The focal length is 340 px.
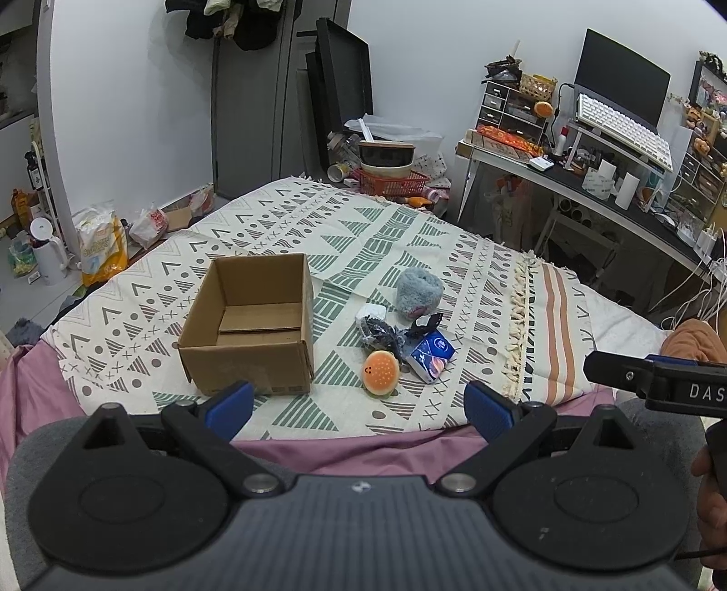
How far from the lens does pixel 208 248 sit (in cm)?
65.6

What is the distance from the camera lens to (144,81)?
3.430 ft

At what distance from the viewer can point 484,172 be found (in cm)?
113.3

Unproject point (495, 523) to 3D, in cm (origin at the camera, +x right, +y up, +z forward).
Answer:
(2.4, -3.9, 4.7)

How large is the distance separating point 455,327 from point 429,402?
169 millimetres

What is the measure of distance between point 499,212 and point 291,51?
3.708 feet

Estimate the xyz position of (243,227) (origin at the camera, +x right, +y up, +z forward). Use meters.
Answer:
(-0.271, 0.175, 0.742)

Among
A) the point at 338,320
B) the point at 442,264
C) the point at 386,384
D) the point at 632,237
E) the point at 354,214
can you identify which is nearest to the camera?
the point at 386,384

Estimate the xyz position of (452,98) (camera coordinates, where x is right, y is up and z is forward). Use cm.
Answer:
(34.1, 74.9, 104.6)

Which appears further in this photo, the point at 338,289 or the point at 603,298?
the point at 603,298

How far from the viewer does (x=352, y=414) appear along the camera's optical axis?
41.6cm

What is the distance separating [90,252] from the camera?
1048mm

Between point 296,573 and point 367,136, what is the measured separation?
1039 mm

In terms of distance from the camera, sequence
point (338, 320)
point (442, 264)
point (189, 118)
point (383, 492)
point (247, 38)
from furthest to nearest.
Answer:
point (189, 118) → point (247, 38) → point (442, 264) → point (338, 320) → point (383, 492)

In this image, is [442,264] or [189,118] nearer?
[442,264]

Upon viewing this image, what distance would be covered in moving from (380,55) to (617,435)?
1.408m

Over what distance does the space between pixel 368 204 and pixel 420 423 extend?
2.053 feet

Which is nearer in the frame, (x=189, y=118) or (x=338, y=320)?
(x=338, y=320)

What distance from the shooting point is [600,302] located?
0.701m

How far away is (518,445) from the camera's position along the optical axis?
70 millimetres

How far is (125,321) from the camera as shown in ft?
1.618

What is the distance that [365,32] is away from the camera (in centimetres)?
102.0

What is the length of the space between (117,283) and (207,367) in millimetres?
363
